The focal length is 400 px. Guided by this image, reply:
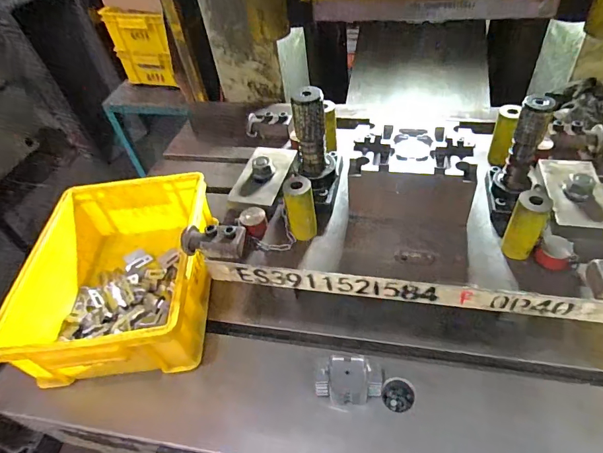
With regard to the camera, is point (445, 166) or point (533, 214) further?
point (445, 166)

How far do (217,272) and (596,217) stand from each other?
56.4 cm

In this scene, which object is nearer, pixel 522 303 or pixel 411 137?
pixel 522 303

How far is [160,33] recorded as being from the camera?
4.614 feet

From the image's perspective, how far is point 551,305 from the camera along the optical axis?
1.660ft

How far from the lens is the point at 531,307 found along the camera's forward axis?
51.7cm

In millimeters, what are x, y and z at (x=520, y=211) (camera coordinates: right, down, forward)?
(284, -20, 496)

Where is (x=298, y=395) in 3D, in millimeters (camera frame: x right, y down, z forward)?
(-4, 244, 576)

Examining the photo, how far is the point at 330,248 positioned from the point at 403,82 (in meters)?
0.94

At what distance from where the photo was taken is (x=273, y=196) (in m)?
0.67

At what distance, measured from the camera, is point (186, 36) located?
1.19 meters

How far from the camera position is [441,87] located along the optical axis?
126.6 centimetres

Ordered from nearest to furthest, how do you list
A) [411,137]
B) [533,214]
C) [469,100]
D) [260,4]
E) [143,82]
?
1. [260,4]
2. [533,214]
3. [411,137]
4. [469,100]
5. [143,82]

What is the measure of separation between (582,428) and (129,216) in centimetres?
82.8

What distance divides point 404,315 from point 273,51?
695mm

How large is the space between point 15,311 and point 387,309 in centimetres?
56.6

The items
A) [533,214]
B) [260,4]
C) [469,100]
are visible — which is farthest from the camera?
[469,100]

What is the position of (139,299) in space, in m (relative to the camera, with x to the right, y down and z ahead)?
(-0.276, 0.124, 0.696)

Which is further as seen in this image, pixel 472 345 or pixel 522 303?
pixel 472 345

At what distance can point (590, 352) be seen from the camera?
1.867ft

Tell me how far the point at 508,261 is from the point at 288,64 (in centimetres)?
77.7

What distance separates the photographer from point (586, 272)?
1.633 ft

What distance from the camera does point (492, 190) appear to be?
0.60 meters
